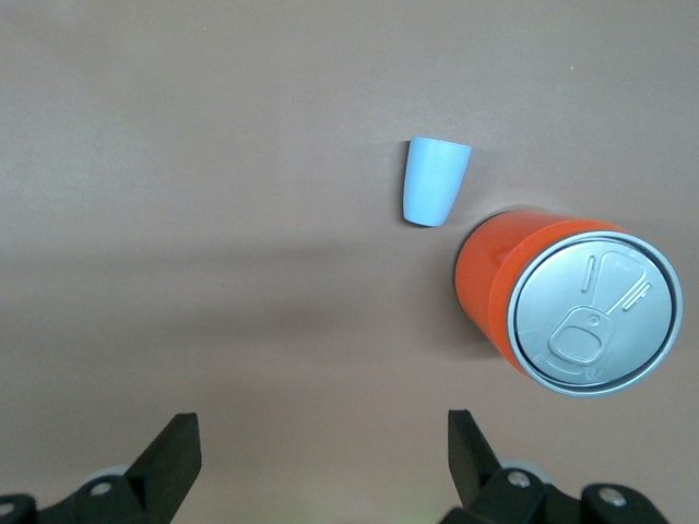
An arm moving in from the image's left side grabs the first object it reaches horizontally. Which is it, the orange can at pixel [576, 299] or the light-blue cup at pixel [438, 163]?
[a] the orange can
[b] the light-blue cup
b
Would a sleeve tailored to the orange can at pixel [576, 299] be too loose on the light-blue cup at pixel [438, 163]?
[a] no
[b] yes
b
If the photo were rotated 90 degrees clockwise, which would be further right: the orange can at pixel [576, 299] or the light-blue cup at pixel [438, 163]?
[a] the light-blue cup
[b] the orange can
a
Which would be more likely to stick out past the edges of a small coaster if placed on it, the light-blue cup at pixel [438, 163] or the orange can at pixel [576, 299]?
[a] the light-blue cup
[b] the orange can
b
